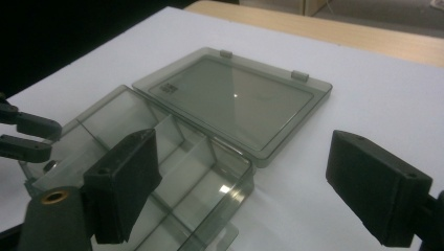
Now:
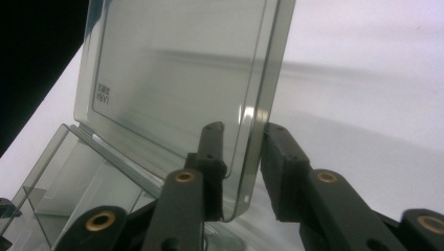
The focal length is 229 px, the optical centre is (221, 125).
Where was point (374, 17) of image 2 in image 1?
[349, 88]
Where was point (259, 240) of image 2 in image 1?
[263, 187]
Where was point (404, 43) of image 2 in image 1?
[362, 106]
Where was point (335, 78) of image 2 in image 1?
[323, 113]
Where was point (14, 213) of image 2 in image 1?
[59, 138]
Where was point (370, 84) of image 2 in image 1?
[341, 120]
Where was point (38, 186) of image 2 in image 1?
[89, 123]
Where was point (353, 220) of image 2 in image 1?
on the gripper
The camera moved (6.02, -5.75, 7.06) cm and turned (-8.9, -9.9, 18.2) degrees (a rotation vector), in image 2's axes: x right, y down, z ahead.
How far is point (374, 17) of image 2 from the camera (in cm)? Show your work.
Match in image 1: (349, 88)
Lens distortion: small
With the camera's turn undone = (349, 88) rotated by (8.9, 9.9, -18.2) degrees = (387, -9)
Shift in y = -9 - 17 = -26 px
Pixels from centre = -9 - 125 = -134 px
Depth = (focal length * move down - pixels from centre * move ahead) / shift = (229 * (-5.75) - (-134) * 7.06) / (-26) = (-1316.75 - (-946.04)) / (-26) = -370.71 / (-26) = 14.3 cm
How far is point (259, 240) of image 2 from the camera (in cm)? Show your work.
Match in image 1: (263, 187)
Lens distortion: small
With the camera's turn undone = (263, 187) rotated by (8.9, 9.9, -18.2) degrees = (316, 130)
Shift in y = 130 - 240 = -110 px
Pixels from centre = 130 - 125 = 5 px
Depth = (focal length * move down - pixels from centre * move ahead) / shift = (229 * (-5.75) - 5 * 7.06) / (-110) = (-1316.75 - 35.3) / (-110) = -1352.05 / (-110) = 12.3 cm
